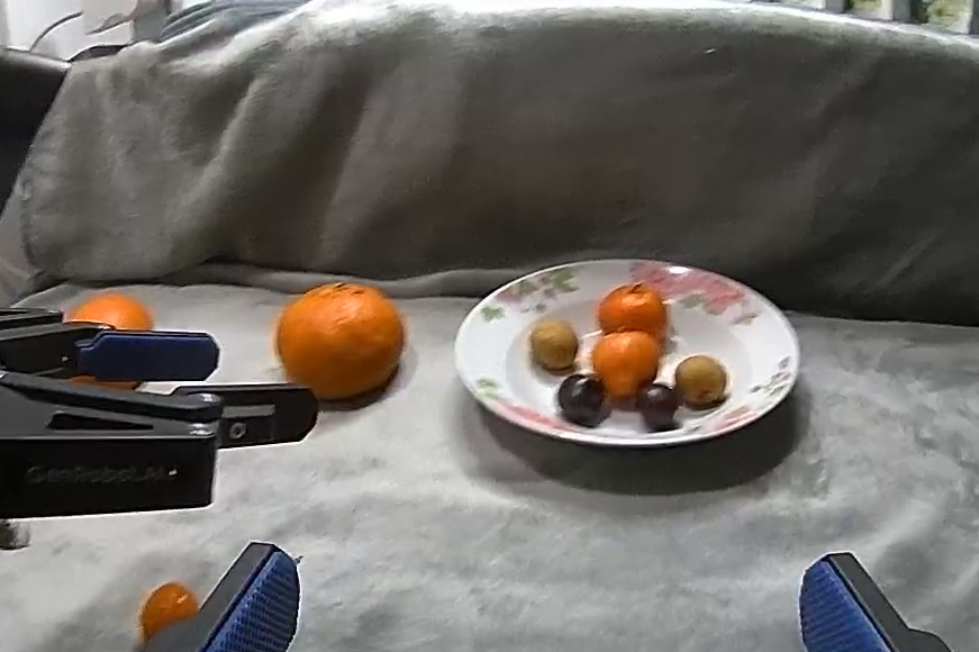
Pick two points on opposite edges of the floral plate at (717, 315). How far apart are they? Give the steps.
Actual span ~ 17.8 cm
Opposite edges: (456, 341), (798, 365)
Span in pixels = sqrt((798 - 456)**2 + (365 - 341)**2) = 343 px
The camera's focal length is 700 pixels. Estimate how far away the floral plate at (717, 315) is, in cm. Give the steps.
Depth = focal length * actual span / span in pixels = 700 * 17.8 / 343 = 36.3 cm
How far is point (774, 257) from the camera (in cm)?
42.1
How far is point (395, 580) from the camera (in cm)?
26.5
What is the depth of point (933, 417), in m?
0.336
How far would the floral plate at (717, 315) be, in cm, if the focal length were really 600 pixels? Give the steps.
Depth = focal length * actual span / span in pixels = 600 * 17.8 / 343 = 31.1 cm
